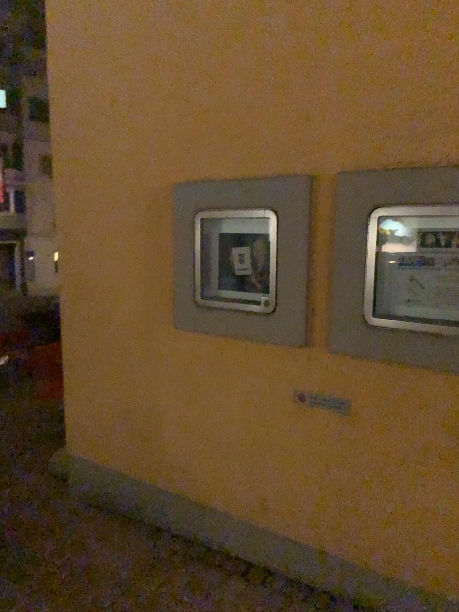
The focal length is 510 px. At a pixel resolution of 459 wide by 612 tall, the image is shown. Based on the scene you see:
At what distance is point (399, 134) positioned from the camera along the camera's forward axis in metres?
1.83

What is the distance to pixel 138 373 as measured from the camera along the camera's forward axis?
8.97 ft

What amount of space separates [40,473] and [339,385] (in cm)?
265

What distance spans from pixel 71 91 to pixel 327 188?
1.63 m

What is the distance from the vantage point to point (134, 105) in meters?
2.55

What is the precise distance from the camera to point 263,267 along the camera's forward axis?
2.27m

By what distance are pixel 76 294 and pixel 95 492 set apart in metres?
1.18

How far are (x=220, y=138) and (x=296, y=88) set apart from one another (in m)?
0.41

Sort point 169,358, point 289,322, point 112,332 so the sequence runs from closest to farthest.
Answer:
point 289,322
point 169,358
point 112,332

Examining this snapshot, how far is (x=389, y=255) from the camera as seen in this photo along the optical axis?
1.93 metres

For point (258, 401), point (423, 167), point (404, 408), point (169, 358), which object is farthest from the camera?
point (169, 358)

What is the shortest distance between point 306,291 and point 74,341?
1545 mm

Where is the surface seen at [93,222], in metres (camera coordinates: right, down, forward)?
(-0.74, -0.42, 2.81)

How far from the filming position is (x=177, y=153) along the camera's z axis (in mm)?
2426

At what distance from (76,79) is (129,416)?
1848 millimetres

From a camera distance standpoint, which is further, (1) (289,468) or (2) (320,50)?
(1) (289,468)

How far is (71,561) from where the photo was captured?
252 cm

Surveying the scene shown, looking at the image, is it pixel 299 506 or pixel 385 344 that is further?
pixel 299 506

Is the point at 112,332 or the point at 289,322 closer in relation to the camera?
the point at 289,322

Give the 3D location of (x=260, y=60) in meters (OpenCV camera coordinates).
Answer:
(0.13, -0.99, 2.12)

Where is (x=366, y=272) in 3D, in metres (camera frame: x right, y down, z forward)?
(0.52, -0.10, 1.93)

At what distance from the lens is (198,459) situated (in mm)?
2561

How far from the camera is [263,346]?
2258mm
